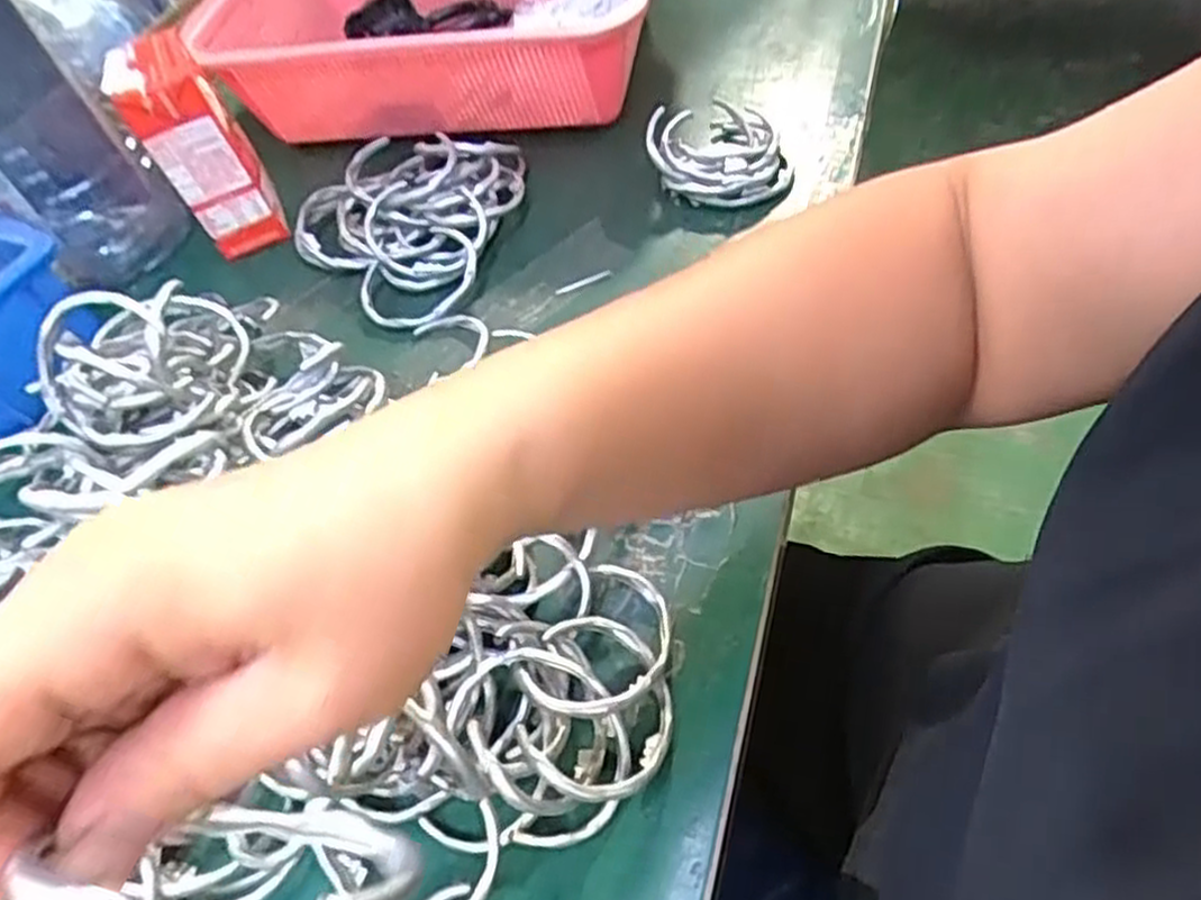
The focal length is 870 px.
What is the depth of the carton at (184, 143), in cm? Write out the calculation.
Edges: (129, 42), (268, 246)
True span ≈ 14.3 cm
Span in the image = √((268 - 129)² + (246 - 42)²) = 247 px
Distance from the camera = focal length × true span / span in the image = 870 × 14.3 / 247 = 50.4 cm
